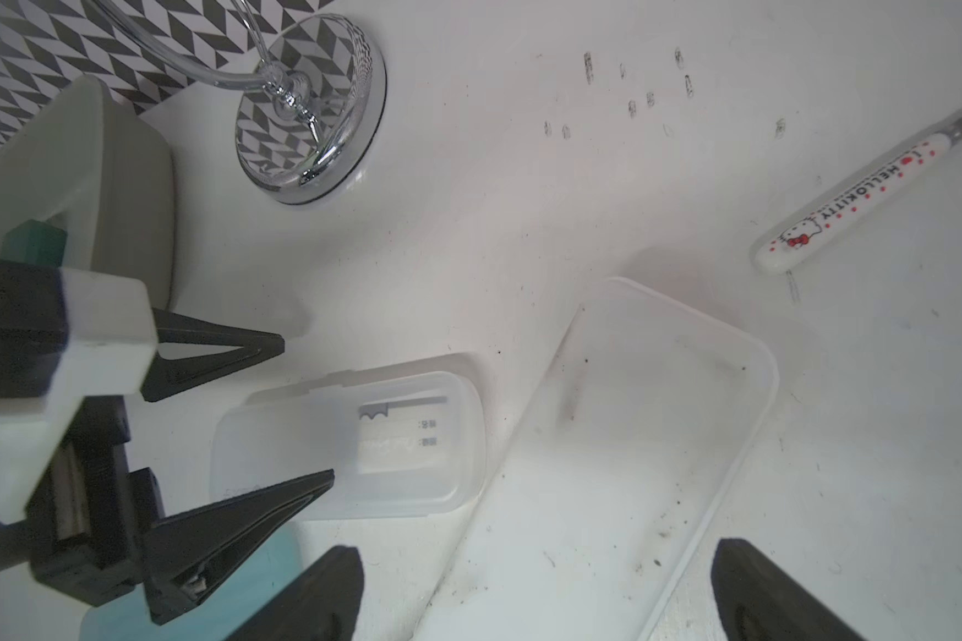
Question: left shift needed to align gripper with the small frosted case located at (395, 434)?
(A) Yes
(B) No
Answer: (A)

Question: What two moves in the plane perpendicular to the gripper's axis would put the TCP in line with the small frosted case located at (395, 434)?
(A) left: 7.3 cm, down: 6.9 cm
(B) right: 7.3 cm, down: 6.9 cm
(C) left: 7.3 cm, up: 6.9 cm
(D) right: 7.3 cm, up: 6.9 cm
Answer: (A)

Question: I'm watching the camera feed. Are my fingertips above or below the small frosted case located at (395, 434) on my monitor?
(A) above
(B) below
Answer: (B)

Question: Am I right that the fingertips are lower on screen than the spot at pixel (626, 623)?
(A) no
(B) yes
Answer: (A)

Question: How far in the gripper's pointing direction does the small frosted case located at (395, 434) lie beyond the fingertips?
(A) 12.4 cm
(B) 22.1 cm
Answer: (A)

